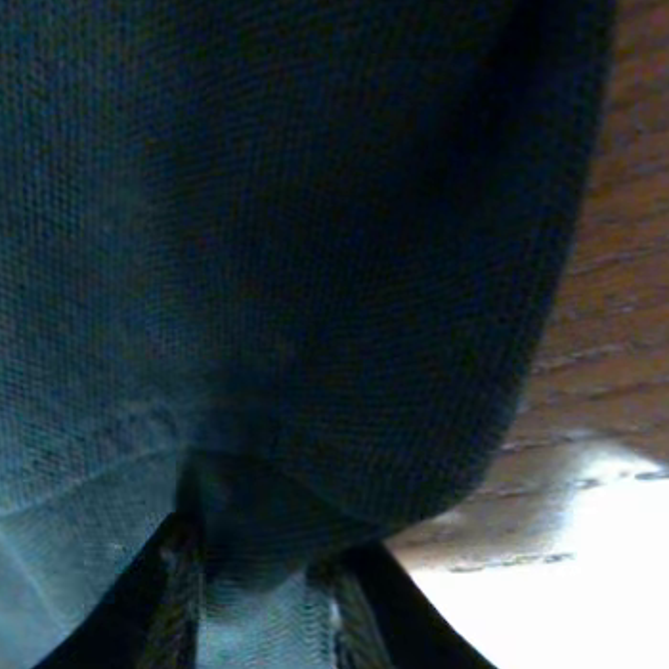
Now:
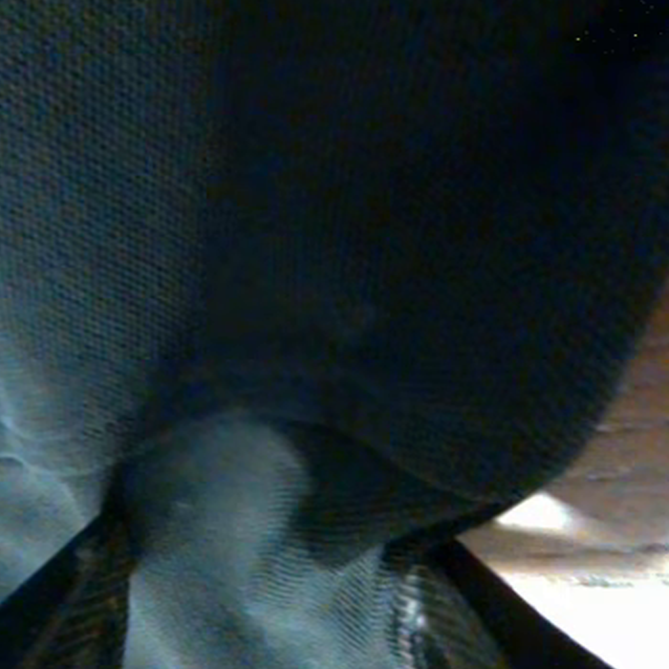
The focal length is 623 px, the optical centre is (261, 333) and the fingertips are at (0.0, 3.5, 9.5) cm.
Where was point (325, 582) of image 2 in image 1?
[254, 606]
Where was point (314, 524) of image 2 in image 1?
[244, 553]
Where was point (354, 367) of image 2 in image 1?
[275, 401]
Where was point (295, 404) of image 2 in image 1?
[221, 437]
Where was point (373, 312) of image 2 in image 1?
[291, 348]
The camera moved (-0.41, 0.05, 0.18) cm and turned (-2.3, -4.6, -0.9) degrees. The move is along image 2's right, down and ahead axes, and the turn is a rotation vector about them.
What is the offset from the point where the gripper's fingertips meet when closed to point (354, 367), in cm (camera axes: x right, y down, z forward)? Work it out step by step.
Match in image 1: (275, 401)
Lens distortion: small
With the camera's turn undone = (275, 401) rotated by (2.3, 4.6, 0.9) degrees = (324, 377)
Parallax in x = 324 - 354 = -30 px
Pixels from centre = 324 - 261 = 63 px
Depth = (focal length * move right - pixels from centre * move ahead) / parallax = (623 * (-0.41) - 63 * 0.18) / (-30) = (-255.43 - 11.34) / (-30) = -266.77 / (-30) = 8.9 cm
Right of the camera = (x - centre x) * depth / focal length = (354 - 261) * 8.9 / 623 = 1.3 cm
Down from the camera = (y - centre y) * depth / focal length = (367 - 333) * 8.9 / 623 = 0.5 cm
From the fingertips = (right, down, depth) - fingertips = (1.3, 0.5, 8.9) - (0.0, 3.5, 9.5) = (1.3, -3.0, -0.6) cm
Between the fingers? no
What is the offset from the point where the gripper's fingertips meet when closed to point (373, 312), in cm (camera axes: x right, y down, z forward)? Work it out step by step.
Match in image 1: (291, 348)
Lens distortion: small
With the camera's turn undone = (291, 348) rotated by (2.3, 4.6, 0.9) degrees = (341, 324)
Parallax in x = 341 - 373 = -32 px
Pixels from centre = 341 - 261 = 80 px
Depth = (focal length * move right - pixels from centre * move ahead) / parallax = (623 * (-0.41) - 80 * 0.18) / (-32) = (-255.43 - 14.4) / (-32) = -269.83 / (-32) = 8.4 cm
Right of the camera = (x - centre x) * depth / focal length = (373 - 261) * 8.4 / 623 = 1.5 cm
Down from the camera = (y - centre y) * depth / focal length = (312 - 333) * 8.4 / 623 = -0.3 cm
From the fingertips = (right, down, depth) - fingertips = (1.5, -0.3, 8.4) - (0.0, 3.5, 9.5) = (1.5, -3.8, -1.1) cm
Between the fingers? no
